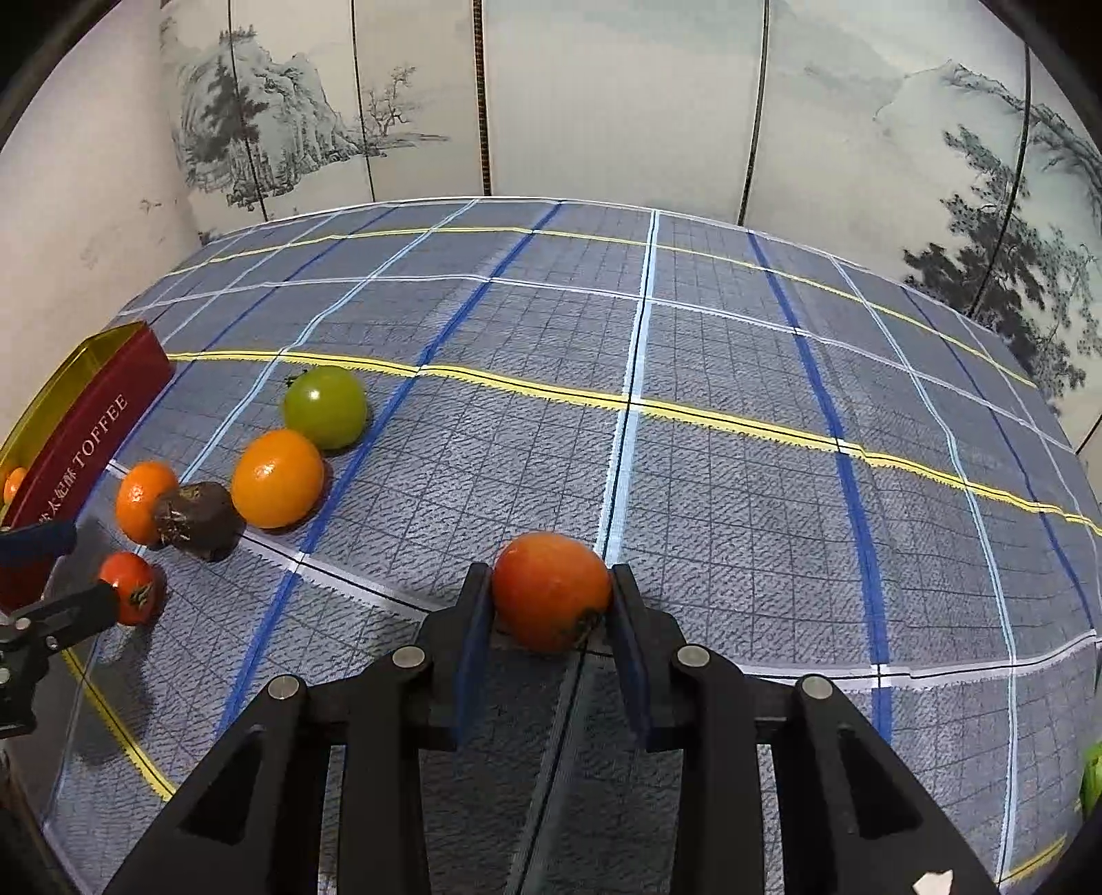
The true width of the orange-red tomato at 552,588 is 30 mm.
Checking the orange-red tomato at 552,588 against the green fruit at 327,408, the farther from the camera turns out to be the green fruit.
